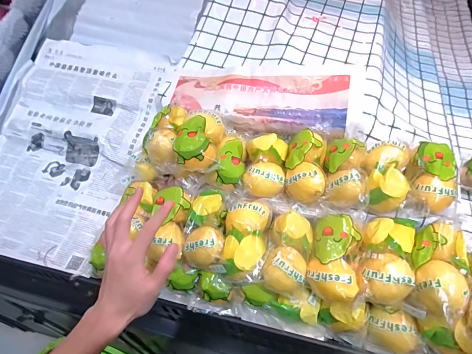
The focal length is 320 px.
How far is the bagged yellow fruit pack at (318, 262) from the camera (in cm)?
48.7
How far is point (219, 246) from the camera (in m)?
0.490
